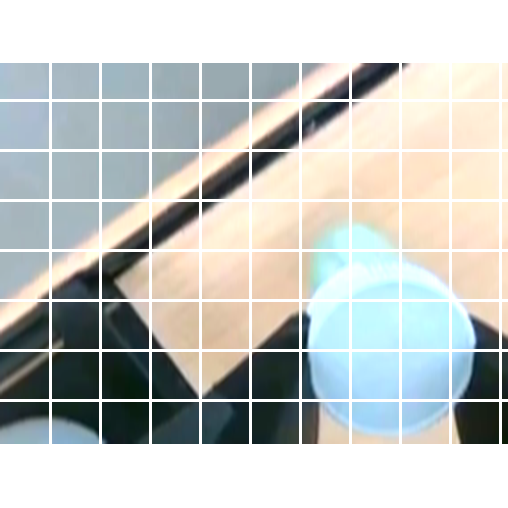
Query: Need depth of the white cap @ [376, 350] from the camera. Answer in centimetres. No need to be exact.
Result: 8cm
